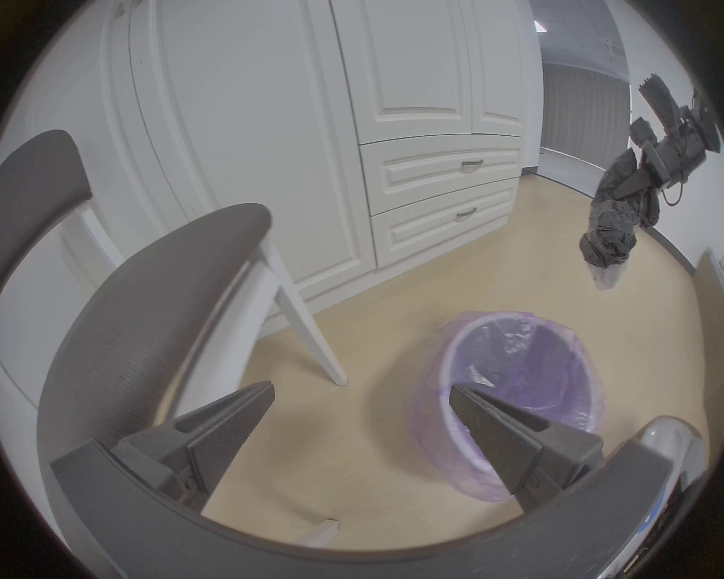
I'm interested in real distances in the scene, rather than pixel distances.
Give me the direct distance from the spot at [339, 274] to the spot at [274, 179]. 12.3 inches
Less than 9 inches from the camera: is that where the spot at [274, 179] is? Nope
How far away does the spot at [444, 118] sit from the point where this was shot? 15.9 inches
